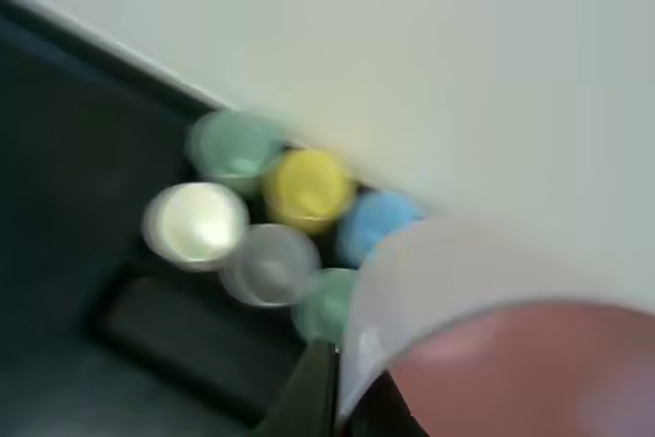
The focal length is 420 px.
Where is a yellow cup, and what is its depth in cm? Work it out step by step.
Position in the image: (311, 186)
Edge pixels: (282, 223), (336, 158)
Apparent size = √((336 - 282)² + (223 - 158)²) = 85 px
Actual size ≈ 8.4 cm
Distance = focal length · actual size / apparent size = 420 · 8.4 / 85 = 41.5 cm
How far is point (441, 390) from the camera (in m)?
0.13
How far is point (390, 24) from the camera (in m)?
0.30
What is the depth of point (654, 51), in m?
0.25
